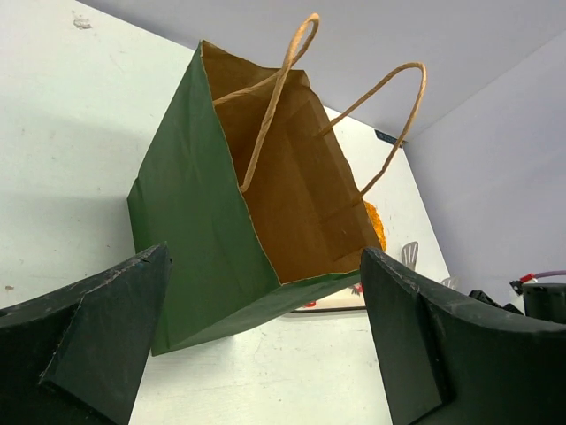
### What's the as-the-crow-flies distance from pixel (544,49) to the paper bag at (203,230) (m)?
Somewhere around 0.920 m.

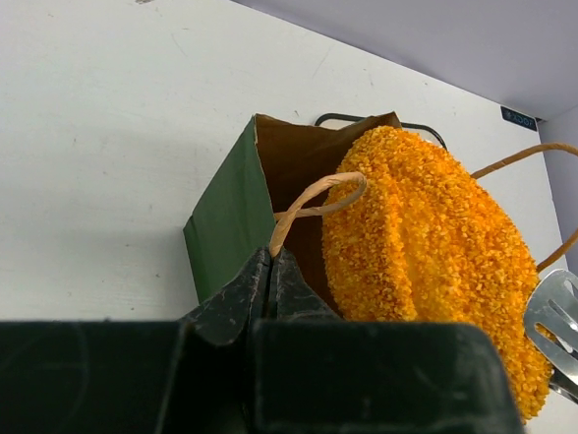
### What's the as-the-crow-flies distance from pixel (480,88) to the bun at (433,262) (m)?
Somewhere around 0.720 m.

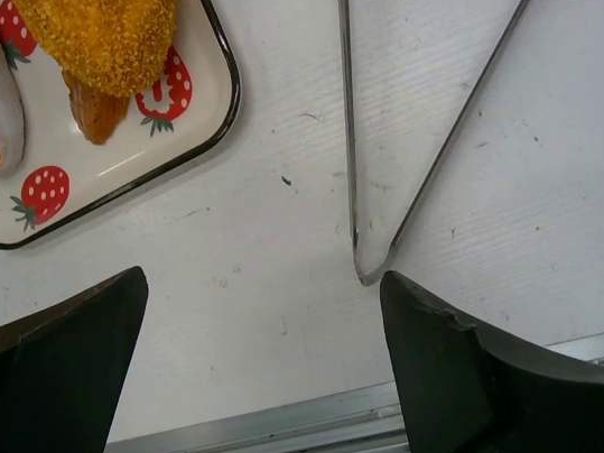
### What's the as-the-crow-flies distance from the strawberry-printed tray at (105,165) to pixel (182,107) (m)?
Somewhere around 0.078 m.

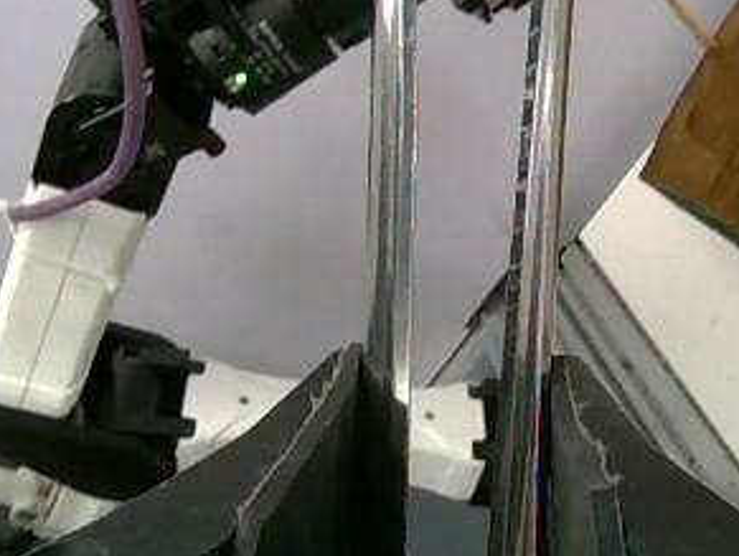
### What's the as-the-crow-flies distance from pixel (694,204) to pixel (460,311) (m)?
Somewhere around 0.600 m.

